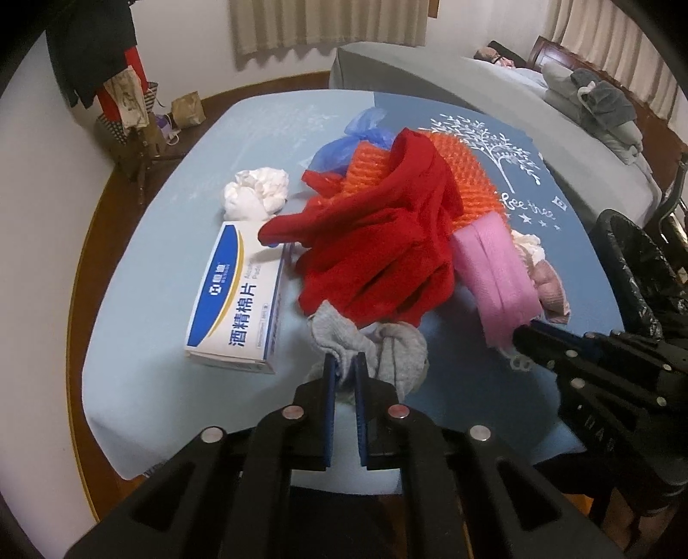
Input: I need to know which is nearer the camera, the grey sock at [387, 348] or the grey bed at [473, 86].
Output: The grey sock.
Input: Checking: how far is the blue-clothed table at [142, 301] from my camera right now? A rough figure will do.
Output: Roughly 18 centimetres.
Input: Need depth of the surface at [152, 178] from the camera. A rough figure will do.
Output: Roughly 110 centimetres.
Input: Which of these is closer to the viewer: the surface at [408, 187] or the surface at [421, 329]?
Output: The surface at [408, 187].
Input: Which has the larger distance to the camera, the surface at [336, 344] or the surface at [237, 199]?
Output: The surface at [237, 199].
